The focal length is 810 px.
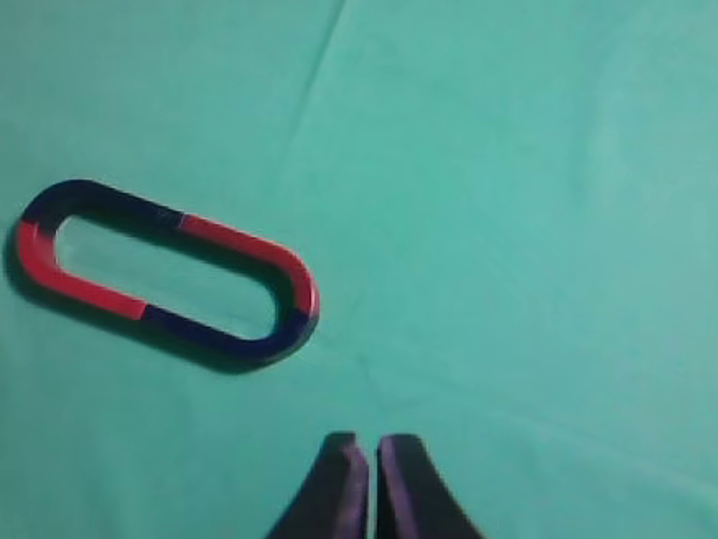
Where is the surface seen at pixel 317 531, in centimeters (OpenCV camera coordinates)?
(-0.4, 2.8, 8.6)

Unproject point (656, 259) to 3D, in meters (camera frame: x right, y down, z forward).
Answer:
(0.154, -0.005, 0.418)

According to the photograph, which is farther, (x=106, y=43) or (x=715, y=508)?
(x=106, y=43)

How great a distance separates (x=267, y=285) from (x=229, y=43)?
0.148 meters

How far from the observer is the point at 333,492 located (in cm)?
9.5

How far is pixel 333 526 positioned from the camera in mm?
87

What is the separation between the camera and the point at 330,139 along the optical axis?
452 millimetres

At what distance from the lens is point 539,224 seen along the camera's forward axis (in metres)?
0.428

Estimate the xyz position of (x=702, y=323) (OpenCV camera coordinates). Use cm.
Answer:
(17.4, 2.7, 40.9)

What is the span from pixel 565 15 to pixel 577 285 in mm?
154

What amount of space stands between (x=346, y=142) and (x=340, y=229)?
51 mm

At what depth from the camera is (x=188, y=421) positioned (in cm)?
42.4

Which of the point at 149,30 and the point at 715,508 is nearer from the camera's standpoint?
the point at 715,508

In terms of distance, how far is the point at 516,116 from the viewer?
1.449 feet

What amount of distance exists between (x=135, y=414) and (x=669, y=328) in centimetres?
27.8

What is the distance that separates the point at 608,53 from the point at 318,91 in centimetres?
16.2

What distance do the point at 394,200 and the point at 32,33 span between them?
241 millimetres

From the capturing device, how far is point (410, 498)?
9.4 cm

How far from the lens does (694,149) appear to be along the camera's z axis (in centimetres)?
42.6

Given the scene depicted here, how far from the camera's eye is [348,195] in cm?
44.4
